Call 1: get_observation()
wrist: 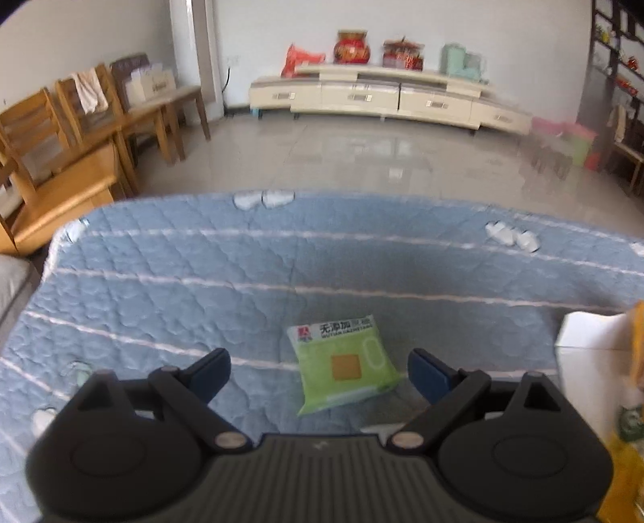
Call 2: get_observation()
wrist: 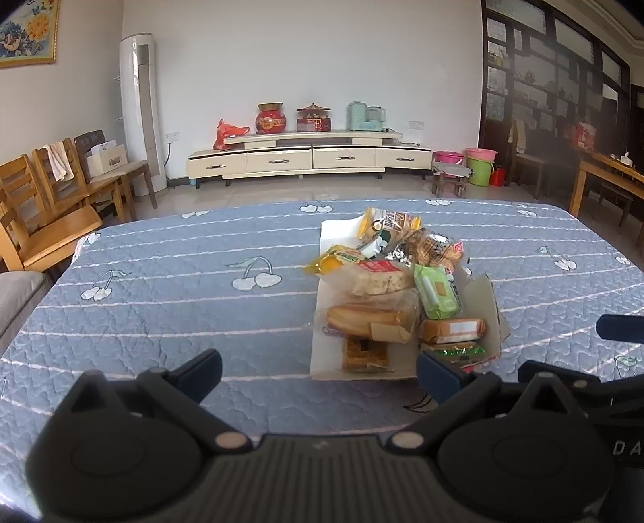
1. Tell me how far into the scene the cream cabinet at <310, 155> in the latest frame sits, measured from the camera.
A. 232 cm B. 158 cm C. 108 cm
A. 232 cm
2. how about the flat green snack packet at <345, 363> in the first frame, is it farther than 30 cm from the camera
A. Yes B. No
B. No
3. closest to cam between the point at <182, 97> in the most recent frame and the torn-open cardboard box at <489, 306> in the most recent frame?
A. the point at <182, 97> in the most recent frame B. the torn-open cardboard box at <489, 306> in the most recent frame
B. the torn-open cardboard box at <489, 306> in the most recent frame
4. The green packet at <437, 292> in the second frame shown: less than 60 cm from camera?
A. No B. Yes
B. Yes
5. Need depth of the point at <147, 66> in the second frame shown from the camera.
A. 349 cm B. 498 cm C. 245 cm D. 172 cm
D. 172 cm
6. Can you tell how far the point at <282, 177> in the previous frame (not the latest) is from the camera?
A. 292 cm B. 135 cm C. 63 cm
B. 135 cm
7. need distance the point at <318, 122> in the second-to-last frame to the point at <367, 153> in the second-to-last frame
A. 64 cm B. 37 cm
A. 64 cm
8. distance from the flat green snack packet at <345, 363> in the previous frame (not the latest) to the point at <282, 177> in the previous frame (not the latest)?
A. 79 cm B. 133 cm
B. 133 cm
